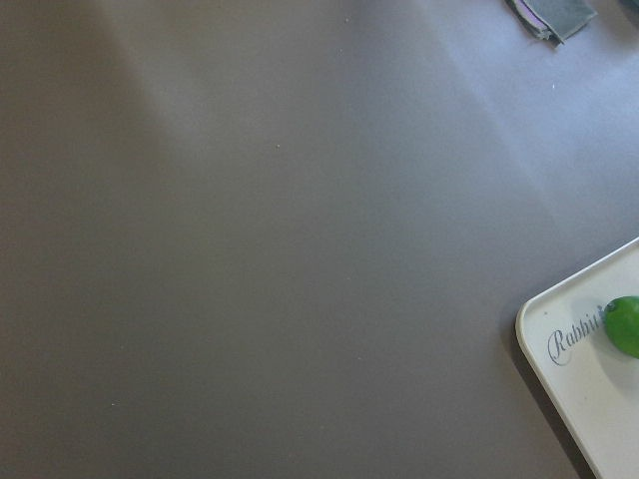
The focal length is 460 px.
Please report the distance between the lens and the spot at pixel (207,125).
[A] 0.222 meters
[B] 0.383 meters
[B] 0.383 meters
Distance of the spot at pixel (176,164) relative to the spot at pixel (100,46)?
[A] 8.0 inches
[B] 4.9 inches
[B] 4.9 inches
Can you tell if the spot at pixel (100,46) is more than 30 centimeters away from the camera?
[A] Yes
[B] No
[A] Yes
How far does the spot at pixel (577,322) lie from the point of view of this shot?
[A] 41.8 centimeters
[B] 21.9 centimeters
[A] 41.8 centimeters
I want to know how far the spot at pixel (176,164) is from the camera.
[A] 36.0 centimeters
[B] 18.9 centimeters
[A] 36.0 centimeters
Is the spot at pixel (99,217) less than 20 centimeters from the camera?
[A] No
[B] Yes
[A] No
